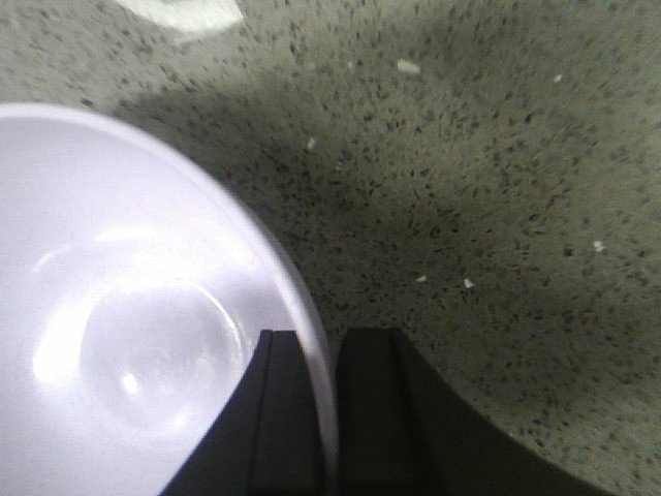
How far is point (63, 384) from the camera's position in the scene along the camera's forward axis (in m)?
0.16

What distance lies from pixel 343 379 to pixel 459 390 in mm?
74

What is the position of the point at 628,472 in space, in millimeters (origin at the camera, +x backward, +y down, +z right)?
(-154, 73, 90)

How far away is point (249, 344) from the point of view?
15.0 centimetres

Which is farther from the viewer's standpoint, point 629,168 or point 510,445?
point 629,168

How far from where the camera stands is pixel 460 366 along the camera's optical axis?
0.514ft

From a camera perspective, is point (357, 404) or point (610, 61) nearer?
point (357, 404)

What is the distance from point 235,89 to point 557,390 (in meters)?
0.14

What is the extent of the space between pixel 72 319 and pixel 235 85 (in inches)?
3.57

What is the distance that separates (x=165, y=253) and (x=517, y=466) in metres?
0.11

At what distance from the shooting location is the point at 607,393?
0.15 metres

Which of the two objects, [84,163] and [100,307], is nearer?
[84,163]

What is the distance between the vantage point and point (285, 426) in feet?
0.27

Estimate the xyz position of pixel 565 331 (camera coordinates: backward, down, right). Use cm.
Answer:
(-15.4, 3.0, 7.0)

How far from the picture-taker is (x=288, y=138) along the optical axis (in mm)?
163

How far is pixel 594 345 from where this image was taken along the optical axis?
15.3 centimetres

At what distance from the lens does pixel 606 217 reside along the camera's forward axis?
15.4 centimetres
